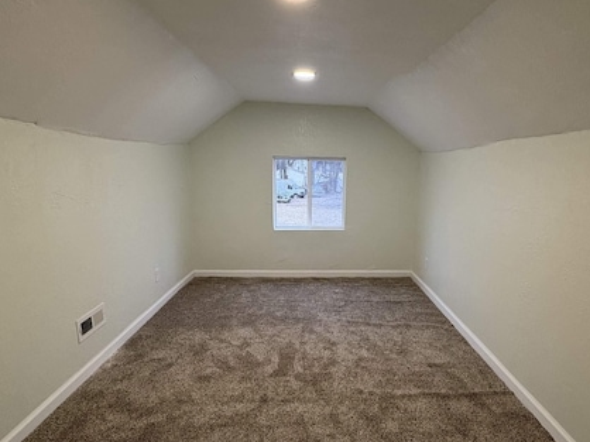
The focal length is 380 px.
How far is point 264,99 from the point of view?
4416mm

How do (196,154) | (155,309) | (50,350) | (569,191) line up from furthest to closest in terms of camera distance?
(196,154) > (155,309) > (50,350) > (569,191)

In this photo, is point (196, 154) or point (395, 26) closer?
point (395, 26)

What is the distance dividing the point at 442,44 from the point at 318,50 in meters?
0.74

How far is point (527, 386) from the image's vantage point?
2.20 meters

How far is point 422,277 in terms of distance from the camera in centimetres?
450

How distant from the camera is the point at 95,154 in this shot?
278 centimetres

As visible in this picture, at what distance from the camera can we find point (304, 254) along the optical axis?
4.98 meters

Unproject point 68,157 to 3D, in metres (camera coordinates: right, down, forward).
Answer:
(-1.36, -0.39, 2.48)

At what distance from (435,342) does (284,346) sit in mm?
1241

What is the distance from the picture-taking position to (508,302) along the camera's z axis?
96.5 inches

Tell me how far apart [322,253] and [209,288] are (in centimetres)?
145

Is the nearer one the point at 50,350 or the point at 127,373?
the point at 50,350

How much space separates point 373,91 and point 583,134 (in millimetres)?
2058

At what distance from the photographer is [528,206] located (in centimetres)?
226

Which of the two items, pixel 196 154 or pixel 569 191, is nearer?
pixel 569 191

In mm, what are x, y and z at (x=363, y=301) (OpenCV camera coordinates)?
(749, 862, 4052)

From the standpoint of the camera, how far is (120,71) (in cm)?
221

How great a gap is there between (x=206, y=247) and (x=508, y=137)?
12.1 feet

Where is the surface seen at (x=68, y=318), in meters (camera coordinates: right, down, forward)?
(-1.38, 0.60, 2.49)

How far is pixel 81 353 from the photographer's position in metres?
2.62

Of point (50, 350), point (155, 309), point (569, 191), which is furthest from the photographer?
point (155, 309)

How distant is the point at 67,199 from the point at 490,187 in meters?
2.88
